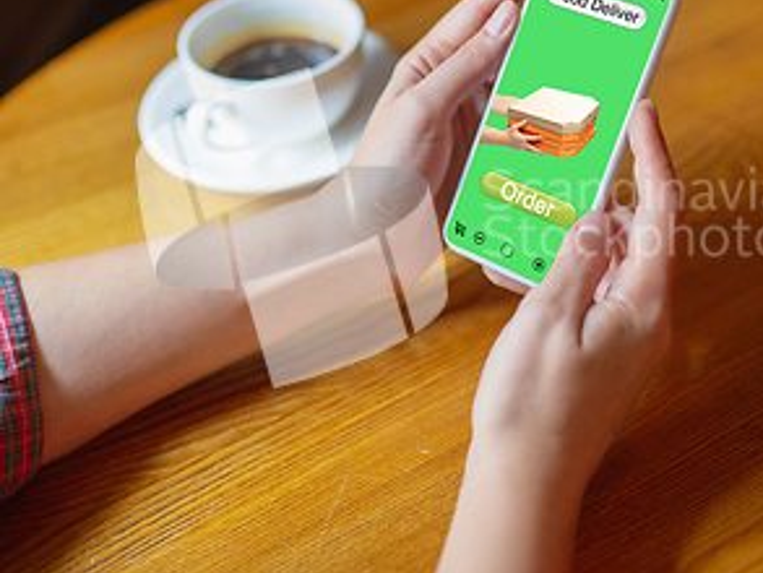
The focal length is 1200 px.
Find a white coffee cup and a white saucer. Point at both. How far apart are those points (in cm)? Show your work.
White coffee cup: at (274, 95), depth ≈ 61.0 cm
White saucer: at (251, 160), depth ≈ 63.7 cm
Gap across the image ≈ 3.6 cm
Depth gap = 63.7 − 61.0 = 2.7 cm
Total distance = √(gap across the image² + depth gap²) = √(3.6² + 2.7²) = 4.5 cm
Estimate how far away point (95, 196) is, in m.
0.673
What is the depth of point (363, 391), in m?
0.569
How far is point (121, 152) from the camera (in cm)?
69.7
